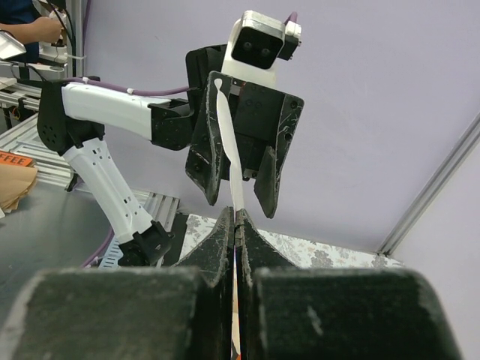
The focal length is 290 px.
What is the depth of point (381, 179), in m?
0.87
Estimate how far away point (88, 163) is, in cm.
50.6
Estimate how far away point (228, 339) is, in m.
0.07
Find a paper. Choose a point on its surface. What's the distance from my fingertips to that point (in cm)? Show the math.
Where the fingertips would meet: at (234, 215), depth ≈ 14.9 cm
Paper: at (17, 179), depth ≈ 71.7 cm
Ahead = object depth − fingertip depth = 71.7 − 14.9 = 56.8 cm
Right of the fingertips ≈ -54.3 cm
Down from the fingertips ≈ -2.1 cm
Distance = √(ahead² + right² + down²) = √(56.8² + (-54.3)² + (-2.1)²) = 78.6 cm
